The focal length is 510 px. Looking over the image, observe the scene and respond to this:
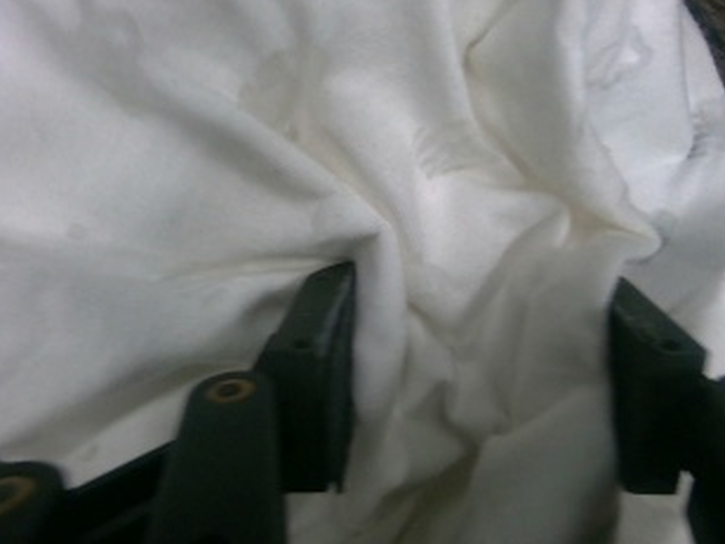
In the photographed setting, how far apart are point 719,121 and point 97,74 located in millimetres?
125

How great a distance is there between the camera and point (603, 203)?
91 mm

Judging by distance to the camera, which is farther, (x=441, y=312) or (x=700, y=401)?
(x=441, y=312)

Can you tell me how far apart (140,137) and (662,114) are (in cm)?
9.8

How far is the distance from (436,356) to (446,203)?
0.029 metres

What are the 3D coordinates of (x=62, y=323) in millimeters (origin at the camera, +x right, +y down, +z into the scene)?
(-54, 9, 99)

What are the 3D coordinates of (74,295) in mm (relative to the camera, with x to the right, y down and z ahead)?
(-52, 4, 99)

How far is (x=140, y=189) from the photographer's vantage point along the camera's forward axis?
0.097 m

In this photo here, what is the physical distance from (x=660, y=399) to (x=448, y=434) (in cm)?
4.0

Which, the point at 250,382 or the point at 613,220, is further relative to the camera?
the point at 613,220

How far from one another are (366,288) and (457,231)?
2.0cm

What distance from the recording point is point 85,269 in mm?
98

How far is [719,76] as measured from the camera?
10.9 cm

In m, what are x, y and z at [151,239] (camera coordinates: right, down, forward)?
(-0.038, -0.006, 0.098)

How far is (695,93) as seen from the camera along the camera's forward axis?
9.8 cm

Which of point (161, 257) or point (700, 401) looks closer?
point (700, 401)

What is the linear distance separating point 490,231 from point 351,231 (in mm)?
26

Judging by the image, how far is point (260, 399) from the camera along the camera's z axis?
6.8 centimetres

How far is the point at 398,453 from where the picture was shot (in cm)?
9.6

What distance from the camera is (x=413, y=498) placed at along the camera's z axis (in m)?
0.097

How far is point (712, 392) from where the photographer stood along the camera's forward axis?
0.209ft
